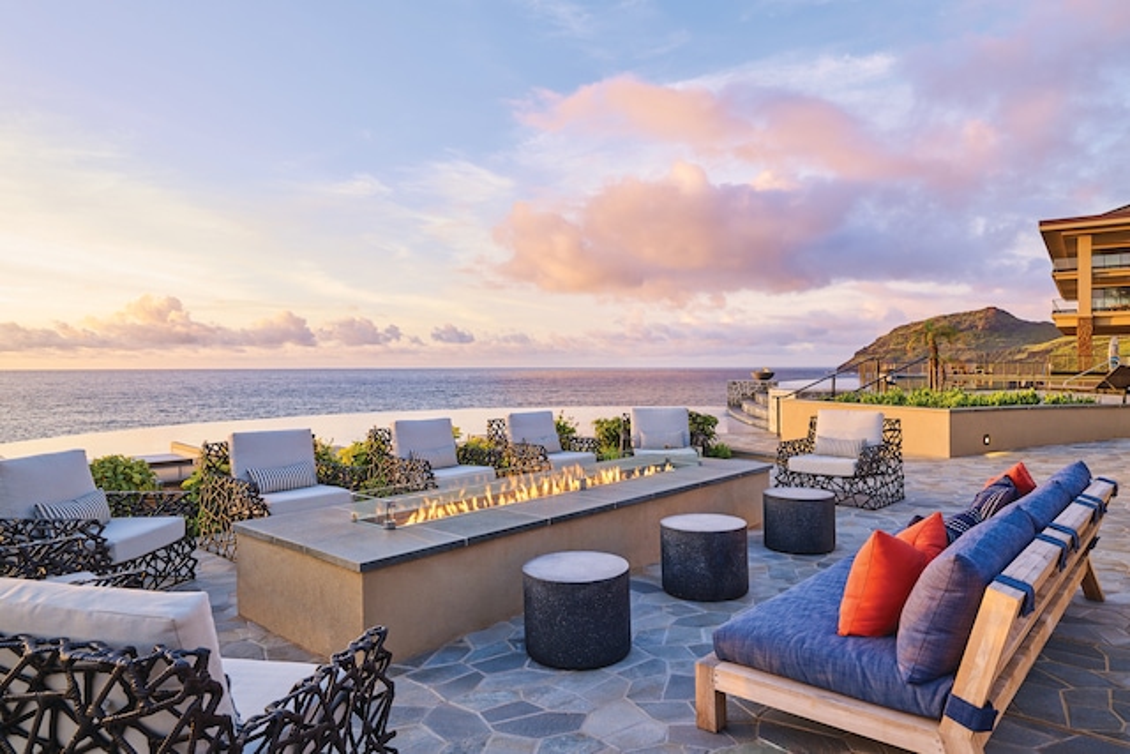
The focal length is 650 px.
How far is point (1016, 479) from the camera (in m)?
3.73
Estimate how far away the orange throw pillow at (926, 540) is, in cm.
266.8
